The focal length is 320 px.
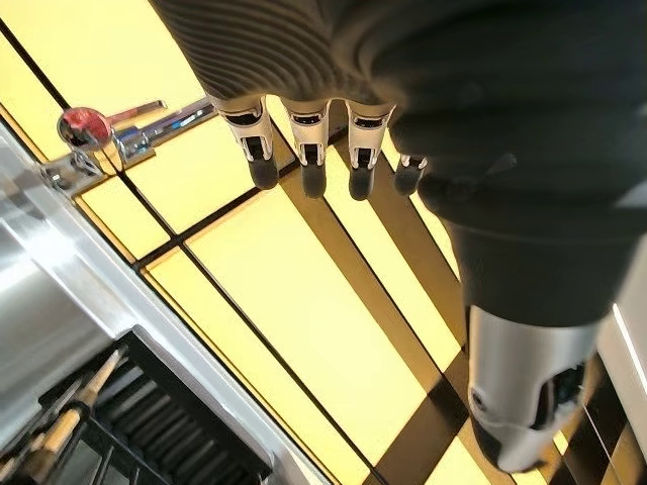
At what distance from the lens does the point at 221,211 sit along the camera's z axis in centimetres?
62.5

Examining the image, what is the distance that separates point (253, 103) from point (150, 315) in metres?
0.427

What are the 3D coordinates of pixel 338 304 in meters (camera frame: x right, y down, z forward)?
(0.019, 0.110, 0.785)

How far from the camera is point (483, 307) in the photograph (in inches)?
2.79

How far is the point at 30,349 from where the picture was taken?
1.217 feet

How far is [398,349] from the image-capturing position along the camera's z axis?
0.874 meters

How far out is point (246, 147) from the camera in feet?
0.456

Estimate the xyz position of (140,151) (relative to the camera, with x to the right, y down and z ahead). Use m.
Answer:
(-0.289, -0.166, 0.482)

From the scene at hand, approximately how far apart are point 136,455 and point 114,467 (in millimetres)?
32

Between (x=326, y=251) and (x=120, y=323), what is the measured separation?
452mm

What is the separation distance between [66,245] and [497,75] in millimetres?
518

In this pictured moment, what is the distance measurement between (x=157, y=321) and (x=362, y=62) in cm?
47.5

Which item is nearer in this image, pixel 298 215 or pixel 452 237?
pixel 452 237

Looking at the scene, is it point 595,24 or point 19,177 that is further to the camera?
point 19,177

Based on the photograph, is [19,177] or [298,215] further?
[298,215]

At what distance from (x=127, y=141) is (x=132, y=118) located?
0.053m

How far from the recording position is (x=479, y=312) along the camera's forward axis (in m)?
0.072

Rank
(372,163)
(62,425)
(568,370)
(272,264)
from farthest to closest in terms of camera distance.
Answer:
(272,264), (62,425), (372,163), (568,370)

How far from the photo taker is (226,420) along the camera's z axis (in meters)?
0.432

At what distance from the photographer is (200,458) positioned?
42.8cm

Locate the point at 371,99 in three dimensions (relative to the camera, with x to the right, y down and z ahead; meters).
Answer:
(0.011, -0.041, 0.082)

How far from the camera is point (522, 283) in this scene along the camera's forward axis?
63 mm

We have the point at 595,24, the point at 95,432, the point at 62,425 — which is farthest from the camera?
the point at 95,432
